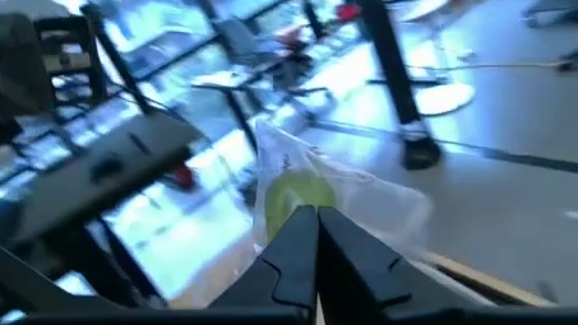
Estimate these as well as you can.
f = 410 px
What is the direct line distance between pixel (407, 83) and pixel (167, 223)?
[A] 637 centimetres [B] 347 centimetres [C] 103 centimetres [D] 189 centimetres
D
With pixel (29, 54) as zero, what's the depth of pixel (167, 223)?
[A] 565 centimetres [B] 273 centimetres
B
I need to know which of pixel (134, 145) and pixel (206, 24) is farther from the camera.
[A] pixel (134, 145) [B] pixel (206, 24)
B
From the camera's point of view, is pixel (407, 83) or pixel (272, 107) farther away?
[A] pixel (272, 107) [B] pixel (407, 83)
A
From the viewpoint of this shot, is pixel (457, 103) under 600 centimetres away?
[A] No [B] Yes
B
dist pixel (134, 145) to pixel (457, 103)?
[A] 235 centimetres [B] 494 centimetres [C] 340 centimetres
A
In the actual world, pixel (29, 54) is how far from pixel (206, 24)?
[A] 382 centimetres [B] 1844 centimetres [C] 1091 centimetres [D] 645 centimetres
A
